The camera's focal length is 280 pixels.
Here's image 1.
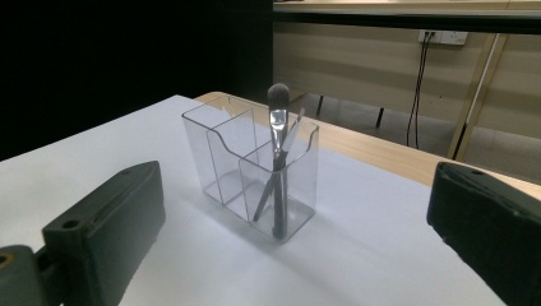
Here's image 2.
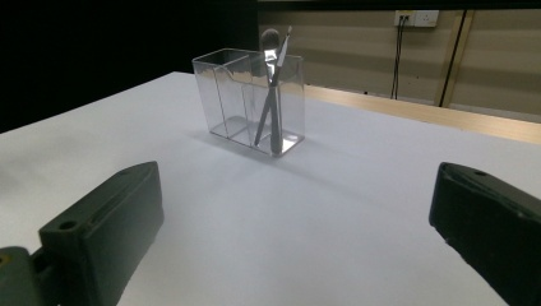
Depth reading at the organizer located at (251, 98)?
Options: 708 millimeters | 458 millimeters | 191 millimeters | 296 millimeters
296 millimeters
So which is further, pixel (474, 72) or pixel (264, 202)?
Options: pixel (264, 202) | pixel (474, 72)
pixel (474, 72)
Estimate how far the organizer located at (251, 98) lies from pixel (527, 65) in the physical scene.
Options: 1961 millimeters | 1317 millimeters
1317 millimeters
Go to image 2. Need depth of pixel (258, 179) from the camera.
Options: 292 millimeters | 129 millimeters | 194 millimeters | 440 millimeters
292 millimeters
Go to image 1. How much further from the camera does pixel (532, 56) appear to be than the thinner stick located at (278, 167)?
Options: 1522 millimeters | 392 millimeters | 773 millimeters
773 millimeters
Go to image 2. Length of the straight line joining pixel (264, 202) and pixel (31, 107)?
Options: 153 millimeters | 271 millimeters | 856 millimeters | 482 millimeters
856 millimeters
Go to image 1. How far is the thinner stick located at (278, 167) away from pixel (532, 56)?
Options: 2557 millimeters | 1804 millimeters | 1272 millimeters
1272 millimeters
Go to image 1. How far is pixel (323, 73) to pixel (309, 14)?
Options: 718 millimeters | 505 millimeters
505 millimeters
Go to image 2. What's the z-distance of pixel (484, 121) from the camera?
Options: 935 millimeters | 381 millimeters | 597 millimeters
381 millimeters
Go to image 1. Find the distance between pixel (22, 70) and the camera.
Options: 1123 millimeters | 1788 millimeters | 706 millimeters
706 millimeters
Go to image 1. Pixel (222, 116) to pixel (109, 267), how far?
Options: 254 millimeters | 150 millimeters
254 millimeters
